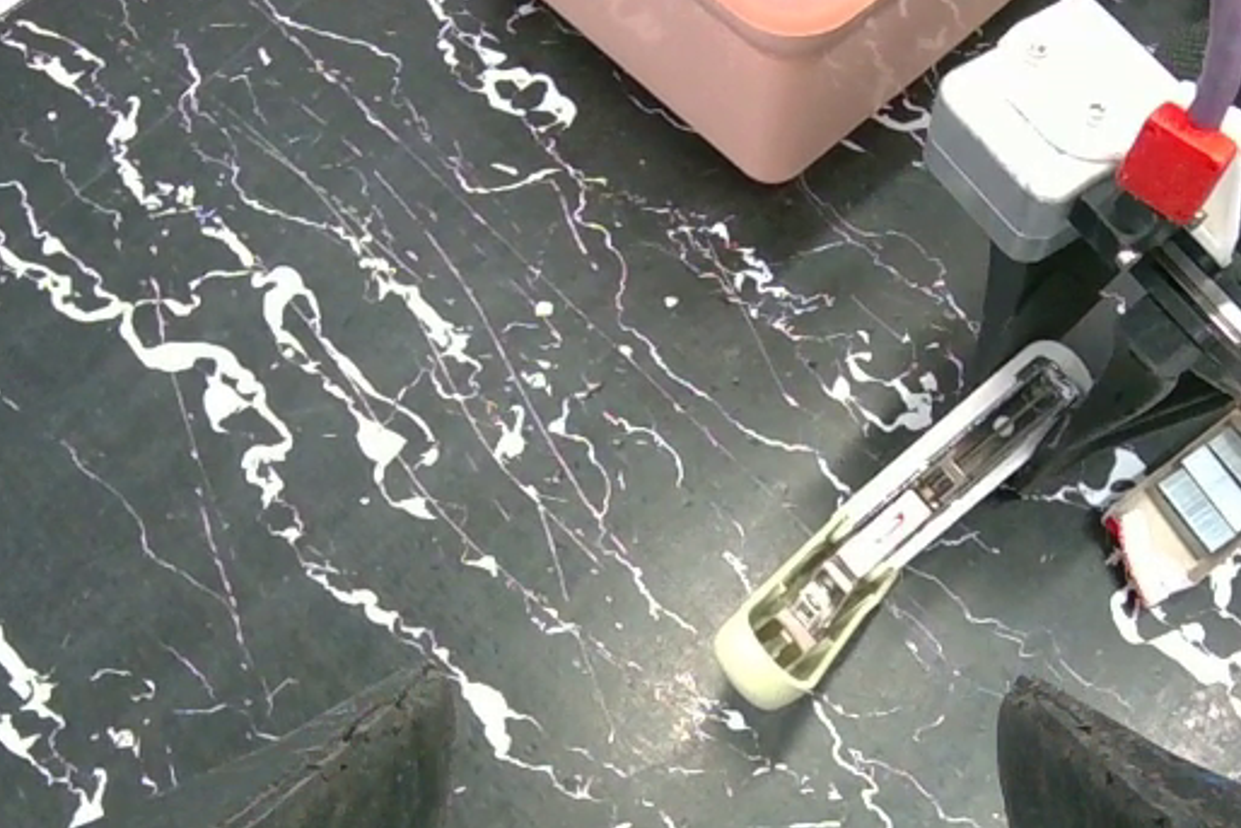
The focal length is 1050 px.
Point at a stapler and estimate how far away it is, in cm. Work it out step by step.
Position in the image: (913, 520)
Opposite edges: (737, 691), (1061, 346)
Size in the image = √((1061 − 737)² + (691 − 346)²) = 473 px
Physical size ≈ 15.9 cm
Distance from the camera = focal length × physical size / size in the image = 1050 × 15.9 / 473 = 35.3 cm
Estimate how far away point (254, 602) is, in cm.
36.8
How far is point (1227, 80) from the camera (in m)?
0.188
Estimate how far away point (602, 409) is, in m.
0.392
